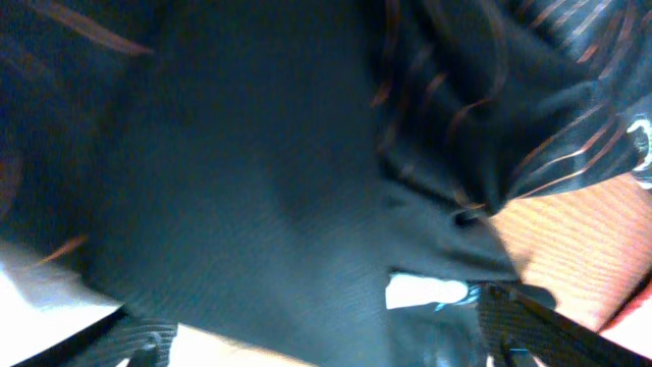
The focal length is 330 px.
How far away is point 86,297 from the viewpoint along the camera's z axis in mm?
85

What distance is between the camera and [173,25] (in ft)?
0.222

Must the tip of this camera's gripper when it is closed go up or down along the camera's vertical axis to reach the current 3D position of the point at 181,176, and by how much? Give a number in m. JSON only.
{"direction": "up", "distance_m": 0.036}

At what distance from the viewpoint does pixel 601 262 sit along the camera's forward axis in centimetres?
23.5

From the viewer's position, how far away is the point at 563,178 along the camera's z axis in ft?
0.519

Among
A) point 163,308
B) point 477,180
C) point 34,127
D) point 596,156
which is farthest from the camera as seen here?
point 596,156

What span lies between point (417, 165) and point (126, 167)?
0.292ft

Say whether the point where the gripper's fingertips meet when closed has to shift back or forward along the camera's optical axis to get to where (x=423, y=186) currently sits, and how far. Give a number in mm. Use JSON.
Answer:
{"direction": "forward", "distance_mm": 27}

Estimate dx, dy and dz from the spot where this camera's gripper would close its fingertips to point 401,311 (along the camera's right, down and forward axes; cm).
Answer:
(3.5, 2.4, 5.5)

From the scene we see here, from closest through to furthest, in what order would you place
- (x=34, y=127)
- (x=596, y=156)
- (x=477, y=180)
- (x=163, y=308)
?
(x=34, y=127) → (x=163, y=308) → (x=477, y=180) → (x=596, y=156)

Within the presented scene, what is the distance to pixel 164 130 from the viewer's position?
77mm

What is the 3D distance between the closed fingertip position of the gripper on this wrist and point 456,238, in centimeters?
7.5

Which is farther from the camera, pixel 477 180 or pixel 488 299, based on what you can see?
pixel 477 180

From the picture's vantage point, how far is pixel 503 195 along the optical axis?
0.141 meters

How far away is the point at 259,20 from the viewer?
73mm

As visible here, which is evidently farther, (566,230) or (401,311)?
(566,230)

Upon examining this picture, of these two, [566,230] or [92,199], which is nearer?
[92,199]

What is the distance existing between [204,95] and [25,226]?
0.161 ft

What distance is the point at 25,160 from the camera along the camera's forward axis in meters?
0.068

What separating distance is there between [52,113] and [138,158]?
18 mm

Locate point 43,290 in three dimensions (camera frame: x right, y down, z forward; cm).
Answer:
(-7.0, 2.6, 8.0)

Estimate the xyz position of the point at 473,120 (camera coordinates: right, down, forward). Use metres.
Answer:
(0.053, -0.023, 0.121)

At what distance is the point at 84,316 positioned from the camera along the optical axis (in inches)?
3.44

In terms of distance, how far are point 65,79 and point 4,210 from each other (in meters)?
0.032

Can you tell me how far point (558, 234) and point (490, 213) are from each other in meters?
0.074

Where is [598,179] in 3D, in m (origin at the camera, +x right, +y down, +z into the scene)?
(0.144, -0.002, 0.175)

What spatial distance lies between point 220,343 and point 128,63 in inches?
3.59
